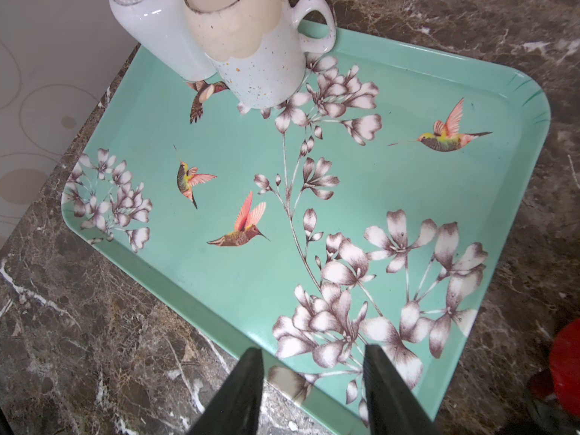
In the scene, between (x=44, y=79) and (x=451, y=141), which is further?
(x=44, y=79)

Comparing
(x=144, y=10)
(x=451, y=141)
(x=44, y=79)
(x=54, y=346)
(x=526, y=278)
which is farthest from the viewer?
(x=44, y=79)

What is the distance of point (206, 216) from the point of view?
27.9cm

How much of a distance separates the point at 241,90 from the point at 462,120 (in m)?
0.21

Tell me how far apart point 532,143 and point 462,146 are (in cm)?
4.7

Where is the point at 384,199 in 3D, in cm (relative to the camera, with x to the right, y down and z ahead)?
(8.6, -1.5, 22.0)

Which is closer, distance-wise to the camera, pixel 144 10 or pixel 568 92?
pixel 568 92

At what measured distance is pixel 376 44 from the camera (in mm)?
238

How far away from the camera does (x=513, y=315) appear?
0.579 ft

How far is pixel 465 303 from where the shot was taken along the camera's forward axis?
17.8cm

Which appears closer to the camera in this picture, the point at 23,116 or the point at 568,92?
the point at 568,92

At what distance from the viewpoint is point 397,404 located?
62 millimetres

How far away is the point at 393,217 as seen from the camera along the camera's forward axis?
21.4 centimetres

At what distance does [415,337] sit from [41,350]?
41.7 centimetres

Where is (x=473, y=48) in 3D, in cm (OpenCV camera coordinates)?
(17.4, -15.0, 22.1)

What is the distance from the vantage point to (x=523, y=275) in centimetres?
17.9

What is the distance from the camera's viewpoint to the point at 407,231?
0.21 meters

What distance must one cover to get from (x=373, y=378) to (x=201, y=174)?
264mm

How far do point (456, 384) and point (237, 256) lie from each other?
21.2 cm

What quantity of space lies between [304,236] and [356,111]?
0.414 ft

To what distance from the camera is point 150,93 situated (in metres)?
0.34

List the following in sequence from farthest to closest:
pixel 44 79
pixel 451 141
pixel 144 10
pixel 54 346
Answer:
pixel 44 79 → pixel 54 346 → pixel 144 10 → pixel 451 141

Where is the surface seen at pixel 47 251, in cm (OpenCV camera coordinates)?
(-30.9, 4.0, 35.6)
